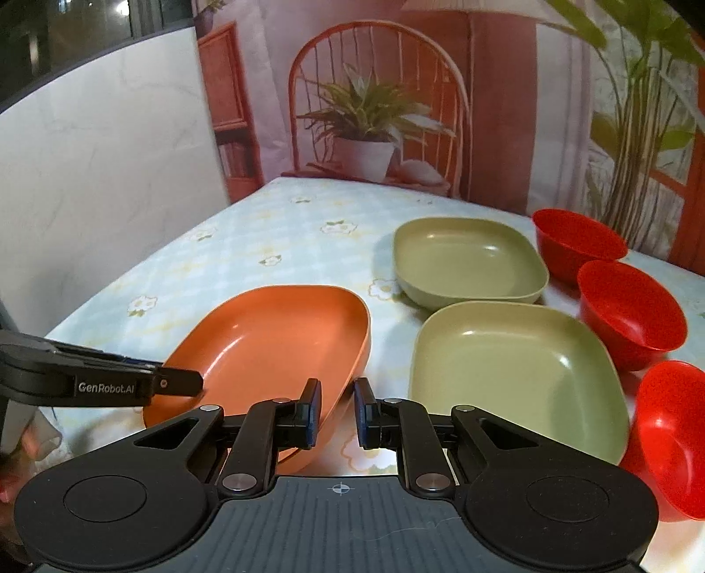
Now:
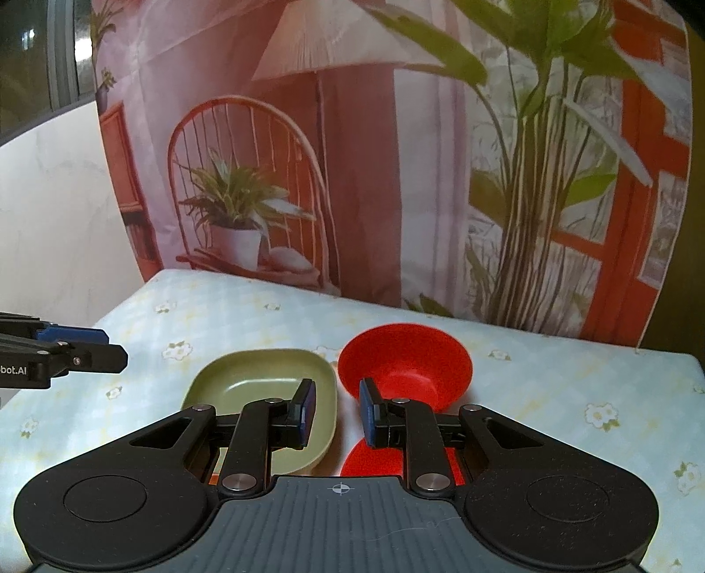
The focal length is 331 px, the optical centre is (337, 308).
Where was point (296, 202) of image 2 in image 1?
[438, 118]
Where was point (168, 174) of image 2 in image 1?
[288, 89]
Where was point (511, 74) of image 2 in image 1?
[623, 46]
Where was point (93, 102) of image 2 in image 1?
[188, 28]
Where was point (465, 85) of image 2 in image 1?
[590, 47]
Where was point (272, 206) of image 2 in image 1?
[411, 121]
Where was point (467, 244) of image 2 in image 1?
[587, 170]
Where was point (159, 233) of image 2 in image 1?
[265, 149]
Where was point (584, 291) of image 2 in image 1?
[672, 222]
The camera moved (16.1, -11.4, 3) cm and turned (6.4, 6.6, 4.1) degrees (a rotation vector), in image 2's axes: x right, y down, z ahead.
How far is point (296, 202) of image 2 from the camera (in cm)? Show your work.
In image 1: (438, 118)
Lens distortion: too large to triangulate
Depth: about 51.2 cm
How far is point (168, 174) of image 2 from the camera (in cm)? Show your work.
In image 1: (288, 89)
Lens distortion: too large to triangulate
Depth: about 62.2 cm
